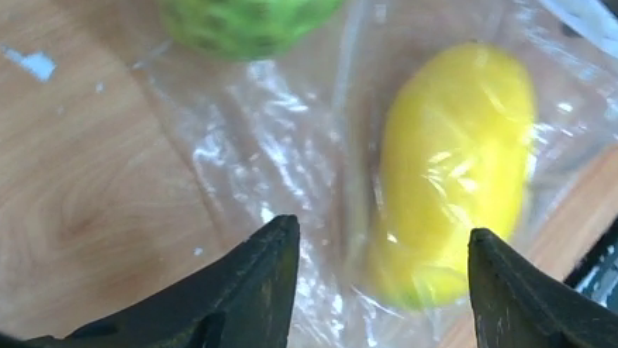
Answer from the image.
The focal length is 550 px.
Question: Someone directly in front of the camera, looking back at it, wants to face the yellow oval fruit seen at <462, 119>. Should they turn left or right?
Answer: left

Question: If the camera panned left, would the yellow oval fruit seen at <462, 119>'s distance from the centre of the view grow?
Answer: yes

